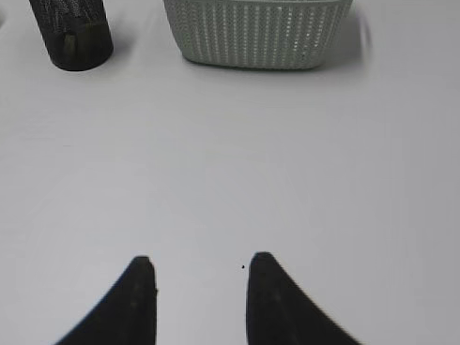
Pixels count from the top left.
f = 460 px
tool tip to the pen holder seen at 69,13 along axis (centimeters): 42
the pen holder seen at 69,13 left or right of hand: left
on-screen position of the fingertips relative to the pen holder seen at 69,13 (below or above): below
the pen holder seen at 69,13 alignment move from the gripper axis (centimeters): 13 to the left / 5 up
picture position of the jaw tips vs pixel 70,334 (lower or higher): higher
